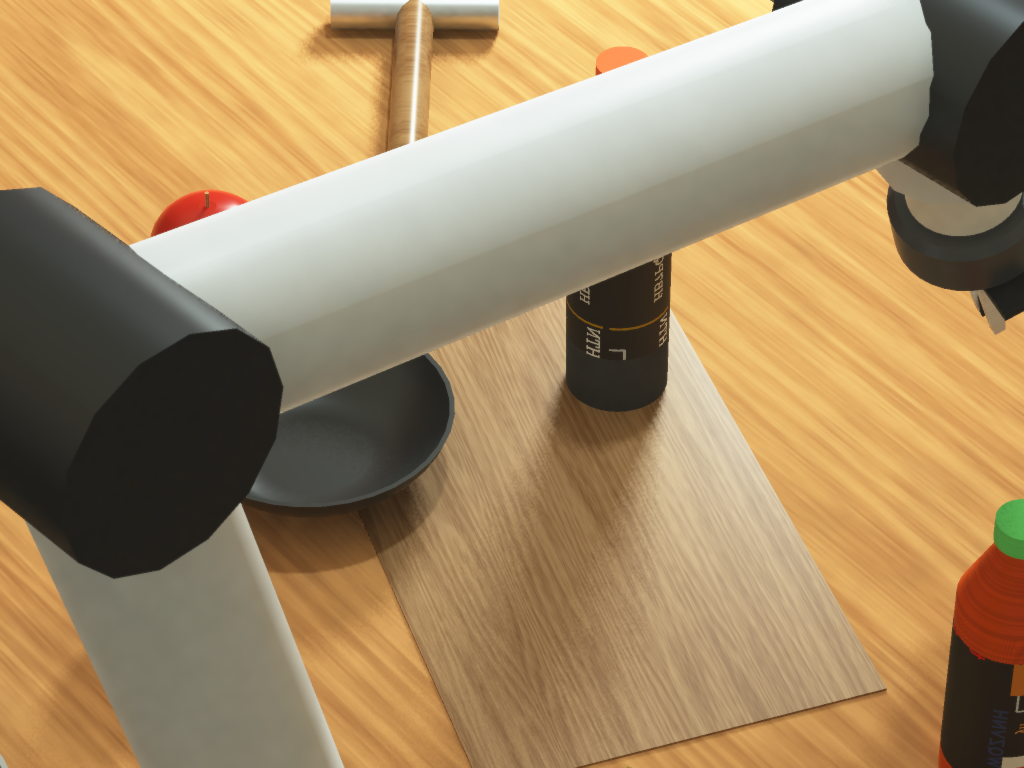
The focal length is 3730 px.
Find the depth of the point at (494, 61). 2.43 m.
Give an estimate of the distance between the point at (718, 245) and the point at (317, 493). 0.33 m.
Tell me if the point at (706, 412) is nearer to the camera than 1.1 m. No.
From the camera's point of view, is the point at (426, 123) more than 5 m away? No.
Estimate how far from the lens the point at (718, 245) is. 2.29 m.
